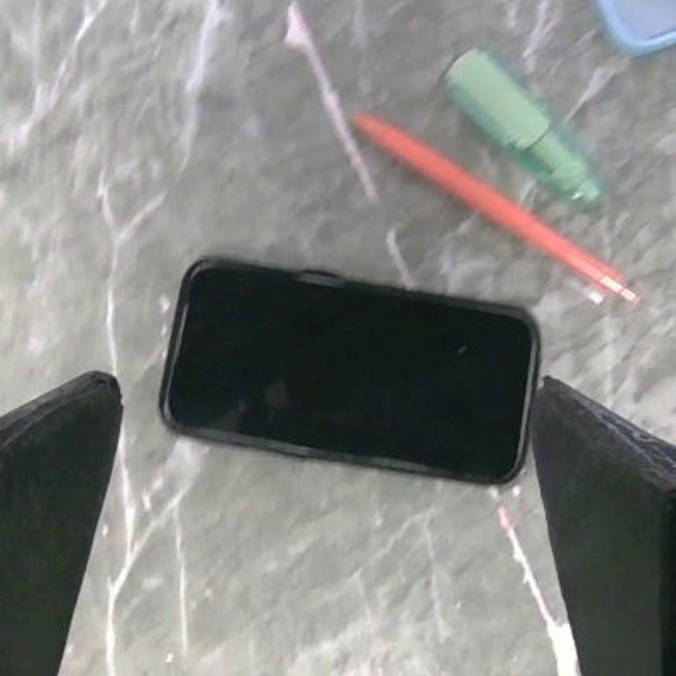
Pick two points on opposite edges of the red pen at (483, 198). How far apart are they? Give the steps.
True size ≈ 14.5 cm
Edges: (356, 115), (638, 301)
Size in pixels = sqrt((638 - 356)^2 + (301 - 115)^2) = 338 px
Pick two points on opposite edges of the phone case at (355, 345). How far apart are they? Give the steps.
True size ≈ 7.4 cm
Edges: (337, 461), (365, 282)
Size in pixels = sqrt((365 - 337)^2 + (461 - 282)^2) = 181 px
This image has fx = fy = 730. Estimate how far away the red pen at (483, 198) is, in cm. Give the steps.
Distance from the camera = focal length * true size / size in pixels = 730 * 14.5 / 338 = 31.3 cm
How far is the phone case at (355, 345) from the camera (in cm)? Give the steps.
Distance from the camera = focal length * true size / size in pixels = 730 * 7.4 / 181 = 29.8 cm
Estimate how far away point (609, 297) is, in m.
0.319
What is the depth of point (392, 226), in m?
0.320
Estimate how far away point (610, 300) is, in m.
0.319
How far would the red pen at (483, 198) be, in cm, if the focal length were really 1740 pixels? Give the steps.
Distance from the camera = focal length * true size / size in pixels = 1740 * 14.5 / 338 = 74.6 cm
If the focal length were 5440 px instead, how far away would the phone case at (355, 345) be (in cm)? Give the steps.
Distance from the camera = focal length * true size / size in pixels = 5440 * 7.4 / 181 = 222.4 cm
